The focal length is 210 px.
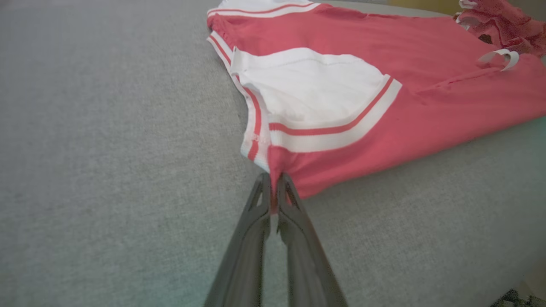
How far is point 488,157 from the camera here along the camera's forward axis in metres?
0.186

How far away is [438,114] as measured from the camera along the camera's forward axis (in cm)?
18.7

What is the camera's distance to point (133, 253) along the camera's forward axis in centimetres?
10.5

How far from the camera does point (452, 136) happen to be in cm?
17.4

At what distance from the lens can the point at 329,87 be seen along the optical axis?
0.561 feet

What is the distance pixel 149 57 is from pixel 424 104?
0.847 ft

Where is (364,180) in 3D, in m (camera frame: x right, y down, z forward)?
(0.066, 0.013, 0.150)

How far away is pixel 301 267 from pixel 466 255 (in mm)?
153

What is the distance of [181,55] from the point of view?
19.1 cm

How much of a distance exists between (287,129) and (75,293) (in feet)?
0.428

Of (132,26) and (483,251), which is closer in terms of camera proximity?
(483,251)

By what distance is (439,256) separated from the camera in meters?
0.134

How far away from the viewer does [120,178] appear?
0.403 feet

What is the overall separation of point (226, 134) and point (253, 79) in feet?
0.168

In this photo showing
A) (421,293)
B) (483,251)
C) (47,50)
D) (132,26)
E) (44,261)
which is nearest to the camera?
(44,261)

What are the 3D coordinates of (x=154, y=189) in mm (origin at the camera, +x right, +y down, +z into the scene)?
(-70, 16, 123)

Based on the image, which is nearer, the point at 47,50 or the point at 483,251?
the point at 483,251

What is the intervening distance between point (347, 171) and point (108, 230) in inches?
5.54

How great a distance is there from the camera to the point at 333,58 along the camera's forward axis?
0.203 metres

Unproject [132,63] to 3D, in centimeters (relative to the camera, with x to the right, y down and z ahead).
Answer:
(-12.3, -8.7, 17.7)

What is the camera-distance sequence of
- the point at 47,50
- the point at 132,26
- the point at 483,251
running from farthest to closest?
the point at 132,26 → the point at 47,50 → the point at 483,251

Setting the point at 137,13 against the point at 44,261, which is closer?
the point at 44,261

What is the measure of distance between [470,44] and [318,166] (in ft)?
1.230
